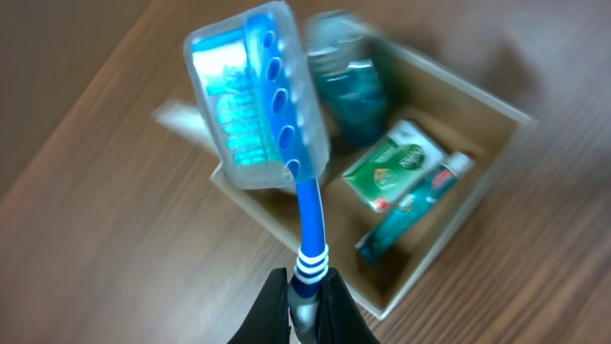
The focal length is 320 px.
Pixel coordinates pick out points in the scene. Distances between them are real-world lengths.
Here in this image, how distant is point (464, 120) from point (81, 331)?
0.523 m

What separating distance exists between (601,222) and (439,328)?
0.595 feet

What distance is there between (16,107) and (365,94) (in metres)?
0.545

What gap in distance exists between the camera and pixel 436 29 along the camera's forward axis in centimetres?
35.7

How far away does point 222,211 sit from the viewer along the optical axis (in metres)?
0.386

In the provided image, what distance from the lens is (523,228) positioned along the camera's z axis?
0.998 ft

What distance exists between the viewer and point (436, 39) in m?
0.355

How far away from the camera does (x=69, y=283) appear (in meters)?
0.426

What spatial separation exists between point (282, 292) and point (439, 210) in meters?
0.286

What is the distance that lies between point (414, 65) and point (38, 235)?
1.788 feet

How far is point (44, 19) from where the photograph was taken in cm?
47.5

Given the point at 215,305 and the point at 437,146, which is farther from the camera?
the point at 215,305

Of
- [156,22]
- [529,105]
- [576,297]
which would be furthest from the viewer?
[156,22]

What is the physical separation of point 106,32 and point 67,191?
238mm

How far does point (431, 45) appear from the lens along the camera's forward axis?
0.355 m

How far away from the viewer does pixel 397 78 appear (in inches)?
12.22

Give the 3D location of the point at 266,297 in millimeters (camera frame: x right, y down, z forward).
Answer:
(-9, 29, 73)

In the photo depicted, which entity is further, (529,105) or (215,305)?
(215,305)

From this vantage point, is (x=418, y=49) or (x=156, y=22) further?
(x=156, y=22)

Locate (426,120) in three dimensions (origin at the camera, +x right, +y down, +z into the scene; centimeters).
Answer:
(13.2, -5.6, 34.2)

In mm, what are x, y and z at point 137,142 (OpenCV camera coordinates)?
(-233, -40, 435)

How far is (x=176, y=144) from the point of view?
0.418m

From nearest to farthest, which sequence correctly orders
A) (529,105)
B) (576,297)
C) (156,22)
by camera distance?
(576,297) → (529,105) → (156,22)
